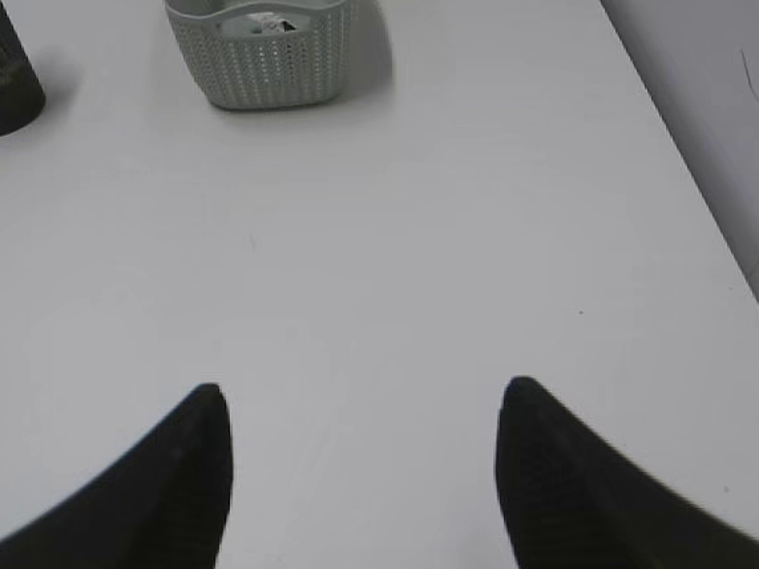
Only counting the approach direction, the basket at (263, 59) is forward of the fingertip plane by 42.4 cm.
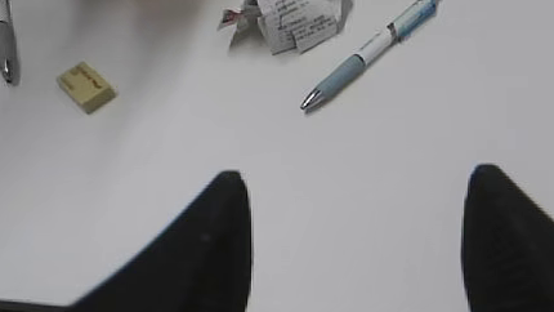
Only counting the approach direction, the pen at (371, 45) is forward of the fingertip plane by 29.9 cm.
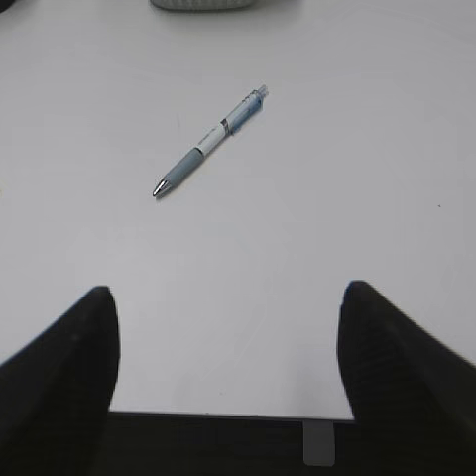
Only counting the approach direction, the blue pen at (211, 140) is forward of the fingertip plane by 29.0 cm.
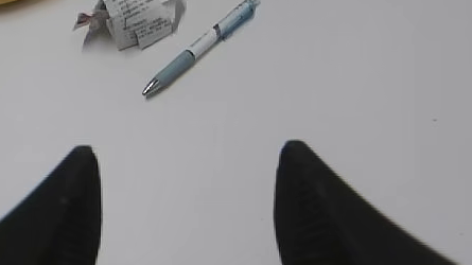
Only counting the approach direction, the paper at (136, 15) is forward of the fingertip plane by 30.3 cm.
